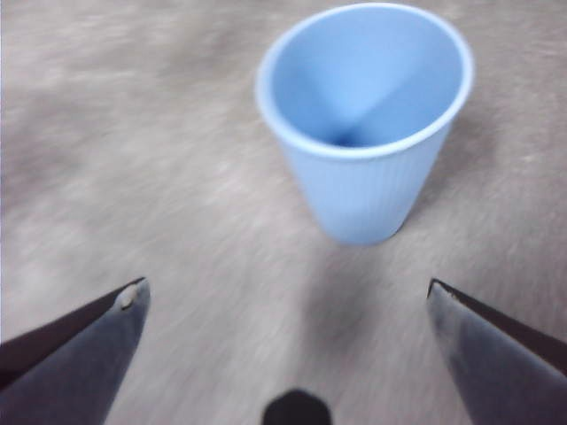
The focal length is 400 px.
Input: How far does the spot at pixel <275, 33> lie from the point of view of this shot (cm)? Digits only.
Output: 33.8
Input: Work out how far the spot at pixel <193, 192> is from the camera's viewpoint. Use cm. Digits only.
Output: 27.2
Input: Depth comparison between the cup seen at <368, 123> and the spot at pixel <396, 198>: which is farther?
Output: cup seen at <368, 123>
